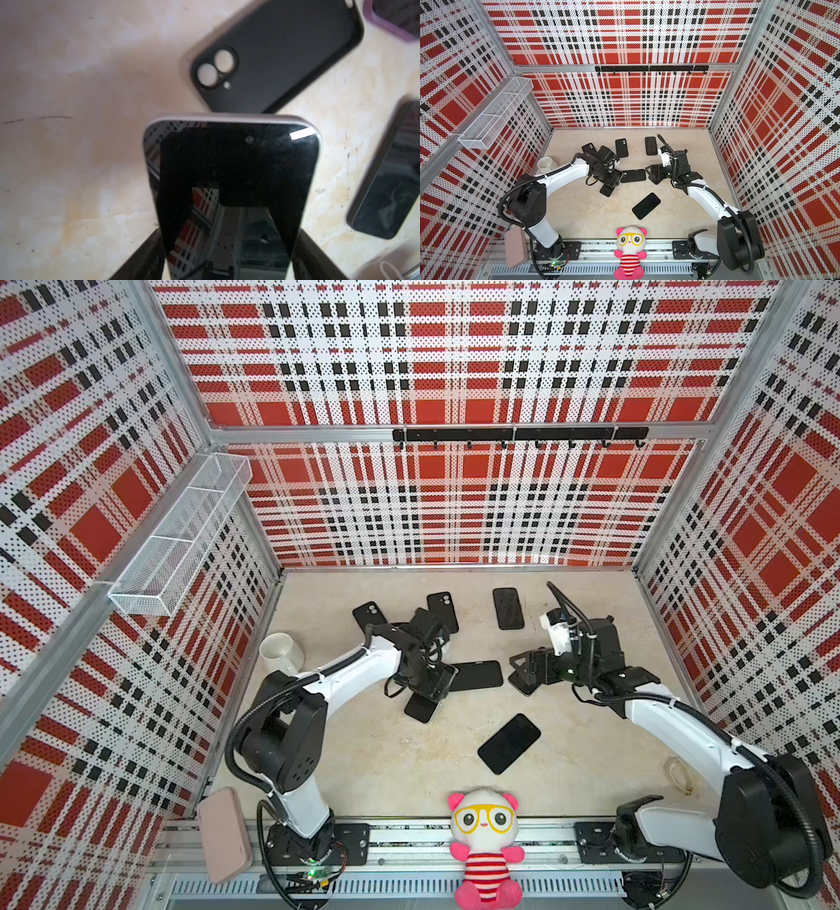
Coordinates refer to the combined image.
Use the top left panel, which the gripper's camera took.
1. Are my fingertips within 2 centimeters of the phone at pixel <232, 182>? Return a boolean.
False
